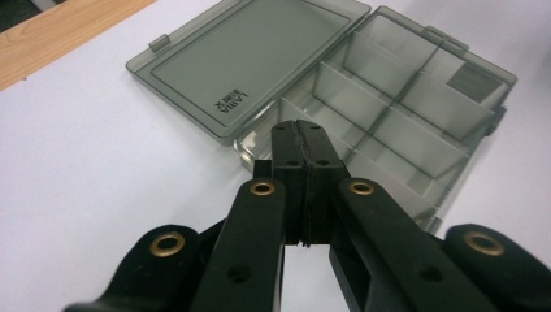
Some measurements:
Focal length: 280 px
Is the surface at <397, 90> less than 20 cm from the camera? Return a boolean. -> false
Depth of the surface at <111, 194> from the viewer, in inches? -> The depth is 8.2 in.
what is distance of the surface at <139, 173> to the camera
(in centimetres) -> It's roughly 21.7 cm from the lens.
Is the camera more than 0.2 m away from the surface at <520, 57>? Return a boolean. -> true
